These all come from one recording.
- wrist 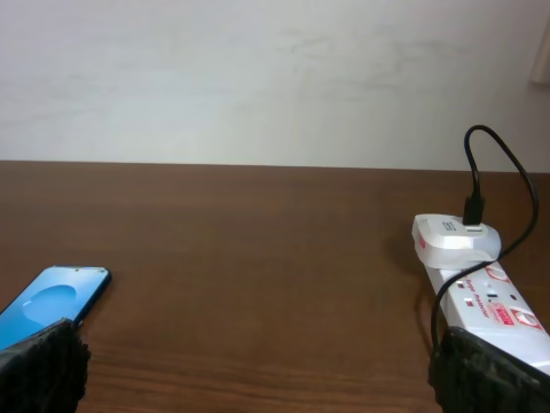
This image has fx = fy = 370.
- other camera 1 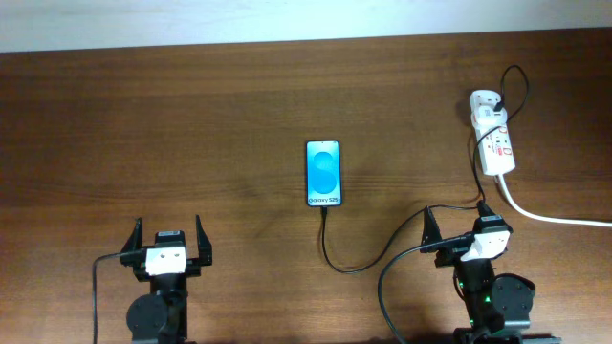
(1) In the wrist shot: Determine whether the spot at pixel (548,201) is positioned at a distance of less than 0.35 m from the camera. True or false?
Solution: False
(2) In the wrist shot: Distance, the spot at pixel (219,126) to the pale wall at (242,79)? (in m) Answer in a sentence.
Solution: The spot at pixel (219,126) and the pale wall at (242,79) are 0.086 m apart.
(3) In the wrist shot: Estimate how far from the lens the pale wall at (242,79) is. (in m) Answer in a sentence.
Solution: Measured from the camera, the pale wall at (242,79) is 0.569 m away.
